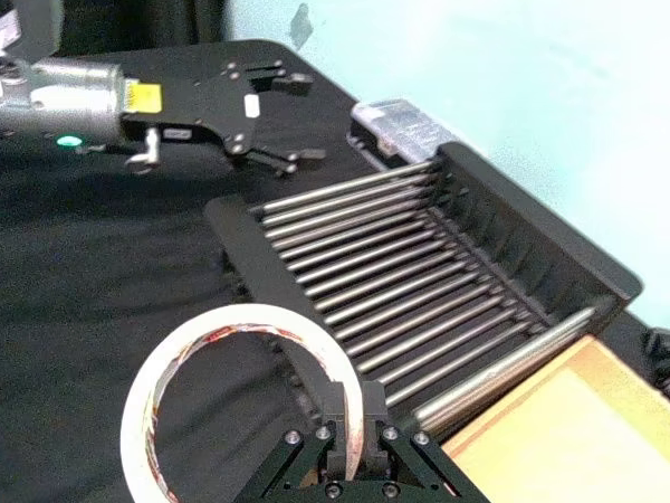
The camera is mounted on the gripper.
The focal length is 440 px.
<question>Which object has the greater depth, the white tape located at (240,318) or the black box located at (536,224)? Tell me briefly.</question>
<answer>Farther: the black box</answer>
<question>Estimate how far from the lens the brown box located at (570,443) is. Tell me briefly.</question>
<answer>About 31.9 centimetres.</answer>
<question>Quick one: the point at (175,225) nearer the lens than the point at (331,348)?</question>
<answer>no</answer>
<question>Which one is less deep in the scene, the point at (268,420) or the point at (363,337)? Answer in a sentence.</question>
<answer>The nearer one is the point at (268,420).</answer>
